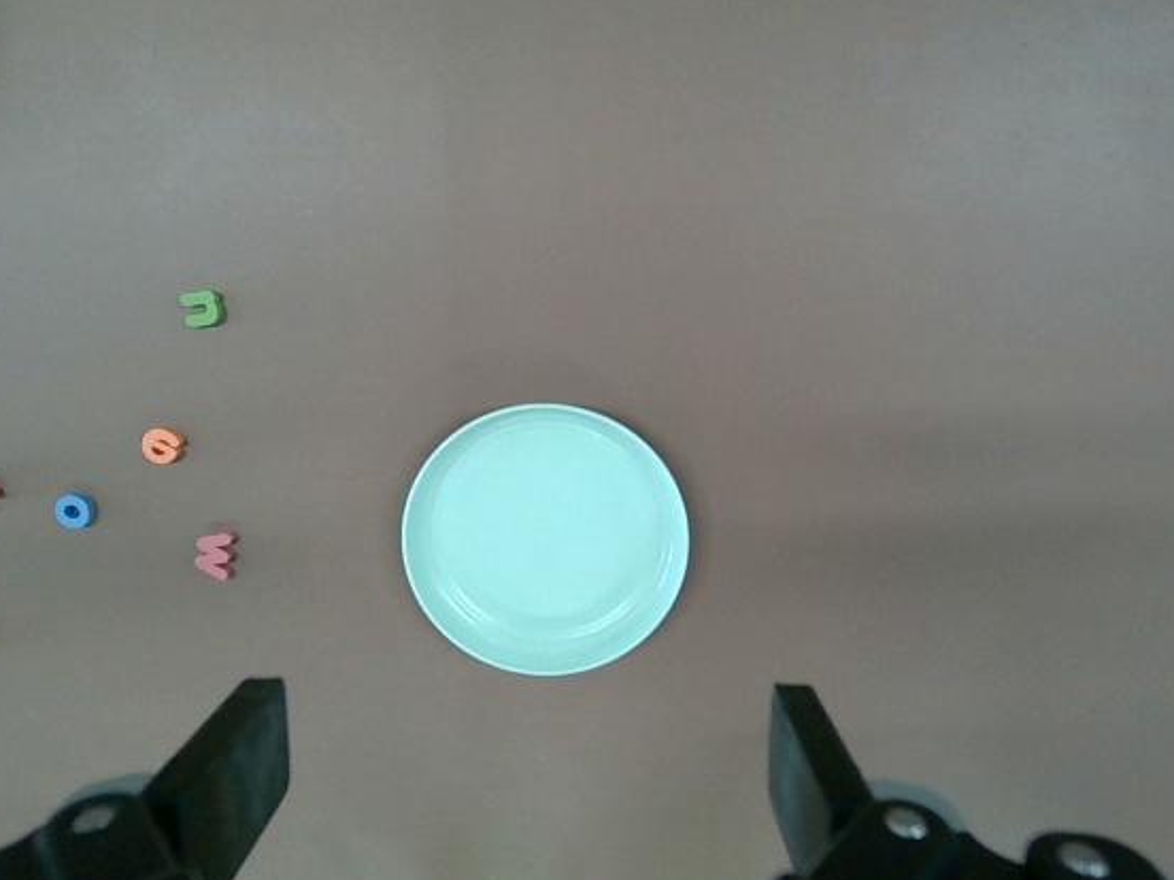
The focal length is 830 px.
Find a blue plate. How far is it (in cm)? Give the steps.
Pixel: (545, 532)
Endpoints: (403, 539), (688, 539)
Size in pixels = 688 - 403 = 285 px
Physical size ≈ 19.7 cm
Depth = focal length × physical size / size in pixels = 830 × 19.7 / 285 = 57.4 cm
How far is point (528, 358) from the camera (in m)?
0.57
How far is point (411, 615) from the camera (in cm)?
60.7
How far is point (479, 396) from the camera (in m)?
0.57
